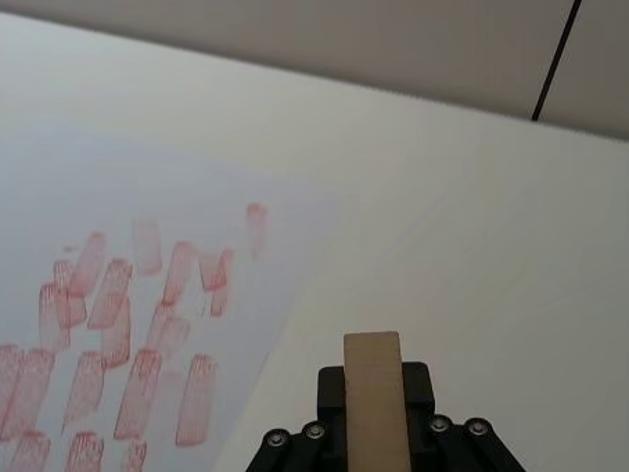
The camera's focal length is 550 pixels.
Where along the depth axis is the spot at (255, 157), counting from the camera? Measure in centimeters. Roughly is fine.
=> Looks like 35 cm.
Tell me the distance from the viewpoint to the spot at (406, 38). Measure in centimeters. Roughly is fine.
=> 38 cm, roughly.
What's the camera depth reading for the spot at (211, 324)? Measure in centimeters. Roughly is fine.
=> 27 cm from the camera.
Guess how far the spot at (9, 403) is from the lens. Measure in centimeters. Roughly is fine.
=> I'd estimate 24 cm.
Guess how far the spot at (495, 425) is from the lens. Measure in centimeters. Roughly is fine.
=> Close to 24 cm.
